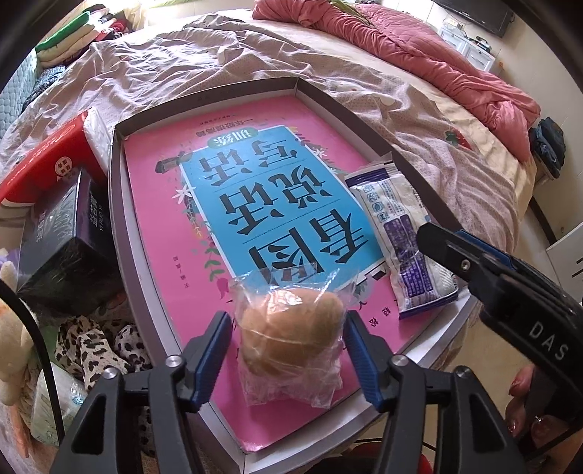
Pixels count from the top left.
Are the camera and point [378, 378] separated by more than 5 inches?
Nope.

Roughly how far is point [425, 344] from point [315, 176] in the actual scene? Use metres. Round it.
About 0.15 metres, straight-line.

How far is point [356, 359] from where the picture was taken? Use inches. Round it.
About 3 inches.

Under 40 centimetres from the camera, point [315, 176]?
Yep.

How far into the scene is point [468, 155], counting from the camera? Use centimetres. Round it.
Somewhere near 26 centimetres.

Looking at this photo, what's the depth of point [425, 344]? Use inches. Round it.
I'd estimate 5 inches.

